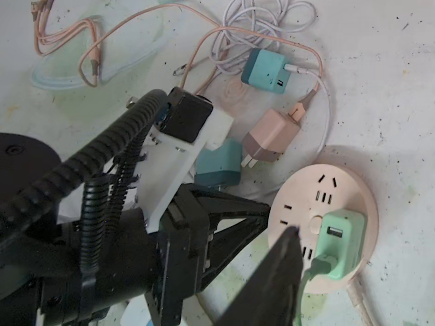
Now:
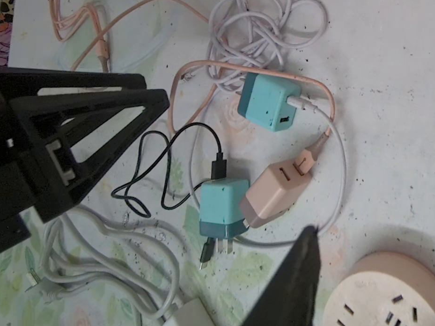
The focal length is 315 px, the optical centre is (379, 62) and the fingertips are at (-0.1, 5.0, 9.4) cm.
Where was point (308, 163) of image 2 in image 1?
[299, 113]
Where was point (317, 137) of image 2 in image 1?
[306, 94]
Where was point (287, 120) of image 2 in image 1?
[281, 85]
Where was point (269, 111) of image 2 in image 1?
[270, 73]
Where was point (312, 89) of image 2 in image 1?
[302, 63]
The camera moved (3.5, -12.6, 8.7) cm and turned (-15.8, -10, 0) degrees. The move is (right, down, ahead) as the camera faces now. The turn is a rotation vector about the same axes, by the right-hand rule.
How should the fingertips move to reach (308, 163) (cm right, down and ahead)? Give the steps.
Match in image 1: (299, 113)
Lens distortion: small
With the camera's turn undone = (299, 113) rotated by (15.8, 10, 0) degrees = (356, 25)
Shift in y = 25 - 163 = -138 px
Pixels from centre = 25 - 62 = -37 px
Depth = (focal length * move down - pixels from centre * move ahead) / shift = (315 * (-12.6) - (-37) * 8.7) / (-138) = (-3969 - (-321.9)) / (-138) = -3647.1 / (-138) = 26.4 cm
Right of the camera ≈ -5.9 cm
Down from the camera ≈ 7.9 cm
Offset = (right, down, depth) - fingertips = (-5.9, 7.9, 26.4) - (-0.1, 5.0, 9.4) = (-5.8, 2.9, 17.0) cm
Is that point where the fingertips would close? no
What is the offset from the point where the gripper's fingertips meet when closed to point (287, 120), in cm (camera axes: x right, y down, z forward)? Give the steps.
Match in image 1: (281, 85)
Lens distortion: small
With the camera's turn undone = (281, 85) rotated by (15.8, 10, 0) degrees = (338, -2)
Shift in y = -2 - 120 = -122 px
Pixels from centre = -2 - 62 = -64 px
Depth = (focal length * move down - pixels from centre * move ahead) / shift = (315 * (-12.6) - (-64) * 8.7) / (-122) = (-3969 - (-556.8)) / (-122) = -3412.2 / (-122) = 28.0 cm
Right of the camera ≈ -8.1 cm
Down from the camera ≈ 4.8 cm
Offset = (right, down, depth) - fingertips = (-8.1, 4.8, 28.0) - (-0.1, 5.0, 9.4) = (-8.0, -0.2, 18.6) cm
Is that point where the fingertips would close? no
